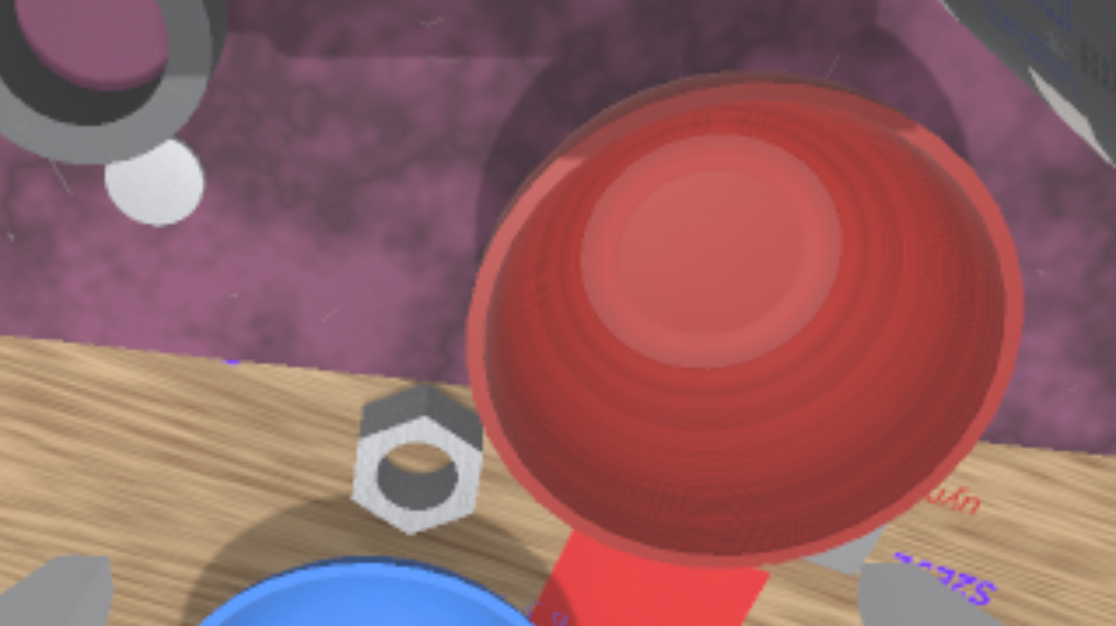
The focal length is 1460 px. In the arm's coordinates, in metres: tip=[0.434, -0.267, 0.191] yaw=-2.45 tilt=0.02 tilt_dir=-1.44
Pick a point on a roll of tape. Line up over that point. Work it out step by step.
Roll of tape: pixel (26, 78)
Spot straight below the gripper: (474, 67)
Offset right in the picture ≈ -0.083 m
Offset up in the picture ≈ 0.002 m
Picture right, in the arm's axes = (cos(yaw), sin(yaw)) = (cos(-2.45), sin(-2.45)) = (-0.770, -0.638)
Picture up, in the arm's axes = (-sin(yaw), cos(yaw)) = (0.638, -0.770)
Move = offset right × picture right + offset up × picture up = -0.083 × (-0.770, -0.638) + 0.002 × (0.638, -0.770) = (0.065, 0.051) m
Target = tip + move = (0.434, -0.267) + (0.065, 0.051) = (0.499, -0.216) m
Distance to move = √(0.065² + 0.051²) = 0.083 m
Lined up before moving (within 0.02 m)? 0.083 ≥ 0.02, so no
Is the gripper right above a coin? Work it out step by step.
Coin: pixel (159, 183)
Spot straight below the gripper: (474, 67)
Offset right in the picture ≈ -0.062 m
Offset up in the picture ≈ -0.023 m
Picture right, in the arm's axes = (cos(yaw), sin(yaw)) = (cos(-2.45), sin(-2.45)) = (-0.770, -0.638)
Picture up, in the arm's axes = (-sin(yaw), cos(yaw)) = (0.638, -0.770)
Move = offset right × picture right + offset up × picture up = -0.062 × (-0.770, -0.638) + (-0.023) × (0.638, -0.770) = (0.033, 0.057) m
Target = tip + move = (0.434, -0.267) + (0.033, 0.057) = (0.467, -0.210) m
Distance to move = √(0.033² + 0.057²) = 0.066 m
Lined up (within 0.02 m)? 0.066 ≥ 0.02, so no
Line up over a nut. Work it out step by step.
Nut: pixel (418, 487)
Spot straight below the gripper: (474, 67)
Offset right in the picture ≈ -0.013 m
Offset up in the picture ≈ -0.092 m
Picture right, in the arm's axes = (cos(yaw), sin(yaw)) = (cos(-2.45), sin(-2.45)) = (-0.770, -0.638)
Picture up, in the arm's axes = (-sin(yaw), cos(yaw)) = (0.638, -0.770)
Move = offset right × picture right + offset up × picture up = -0.013 × (-0.770, -0.638) + (-0.092) × (0.638, -0.770) = (-0.049, 0.079) m
Target = tip + move = (0.434, -0.267) + (-0.049, 0.079) = (0.385, -0.188) m
Distance to move = √((-0.049)² + 0.079²) = 0.093 m
Lined up before moving (within 0.02 m)? 0.093 ≥ 0.02, so no
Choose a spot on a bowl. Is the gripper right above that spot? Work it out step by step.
Bowl: pixel (743, 319)
Spot straight below the gripper: (474, 67)
Offset right in the picture ≈ 0.053 m
Offset up in the picture ≈ -0.052 m
Picture right, in the arm's axes = (cos(yaw), sin(yaw)) = (cos(-2.45), sin(-2.45)) = (-0.770, -0.638)
Picture up, in the arm's axes = (-sin(yaw), cos(yaw)) = (0.638, -0.770)
Move = offset right × picture right + offset up × picture up = 0.053 × (-0.770, -0.638) + (-0.052) × (0.638, -0.770) = (-0.074, 0.006) m
Target = tip + move = (0.434, -0.267) + (-0.074, 0.006) = (0.360, -0.261) m
Distance to move = √((-0.074)² + 0.006²) = 0.074 m
Lined up (within 0.02 m)? 0.074 ≥ 0.02, so no
